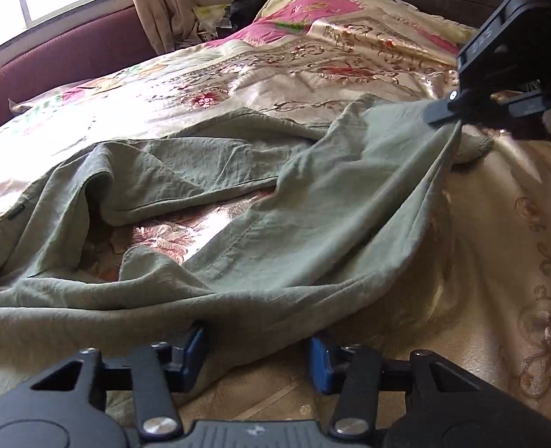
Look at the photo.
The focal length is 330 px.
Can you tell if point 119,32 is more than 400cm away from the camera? no
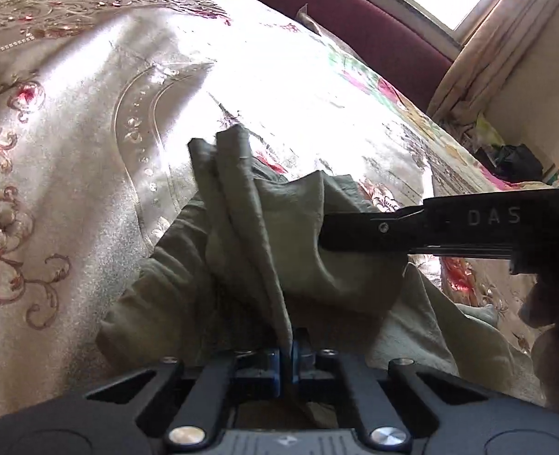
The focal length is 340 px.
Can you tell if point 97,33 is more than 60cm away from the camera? no
